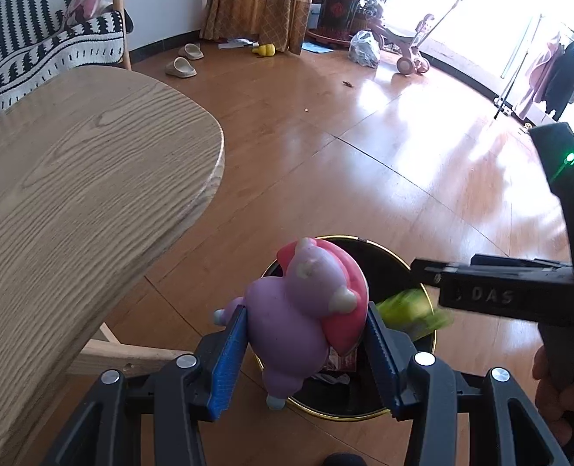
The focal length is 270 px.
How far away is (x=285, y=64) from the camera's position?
1393 millimetres

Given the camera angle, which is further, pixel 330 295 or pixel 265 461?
pixel 265 461

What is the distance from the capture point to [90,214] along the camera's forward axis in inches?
5.04

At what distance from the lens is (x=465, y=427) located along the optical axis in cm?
40.6

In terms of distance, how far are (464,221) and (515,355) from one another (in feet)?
1.650

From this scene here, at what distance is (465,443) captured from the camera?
381 mm

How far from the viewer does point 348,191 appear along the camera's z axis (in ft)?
2.603

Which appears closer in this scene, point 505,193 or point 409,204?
point 409,204

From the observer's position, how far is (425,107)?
132.8 cm

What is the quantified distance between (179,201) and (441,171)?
1.093 m

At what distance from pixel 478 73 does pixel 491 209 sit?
2213 millimetres

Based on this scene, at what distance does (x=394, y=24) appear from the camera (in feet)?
5.541

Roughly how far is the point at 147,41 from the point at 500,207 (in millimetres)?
2355

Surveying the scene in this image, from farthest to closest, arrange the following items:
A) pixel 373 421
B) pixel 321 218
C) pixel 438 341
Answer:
pixel 321 218, pixel 438 341, pixel 373 421

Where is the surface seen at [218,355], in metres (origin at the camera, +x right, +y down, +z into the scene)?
(-0.022, 0.038, 0.076)

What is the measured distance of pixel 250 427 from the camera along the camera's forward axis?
412 mm

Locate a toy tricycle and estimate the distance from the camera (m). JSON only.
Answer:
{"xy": [410, 48], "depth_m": 1.574}

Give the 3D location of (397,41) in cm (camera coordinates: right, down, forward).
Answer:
(85.5, -155.0, 160.6)

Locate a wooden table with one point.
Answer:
(62,204)
